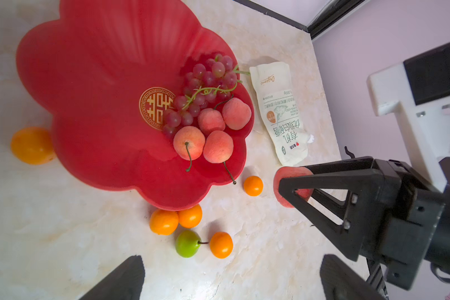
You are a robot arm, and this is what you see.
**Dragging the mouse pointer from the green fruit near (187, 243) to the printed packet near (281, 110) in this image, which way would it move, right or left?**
right

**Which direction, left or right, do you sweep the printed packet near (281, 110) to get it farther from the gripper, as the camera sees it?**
right

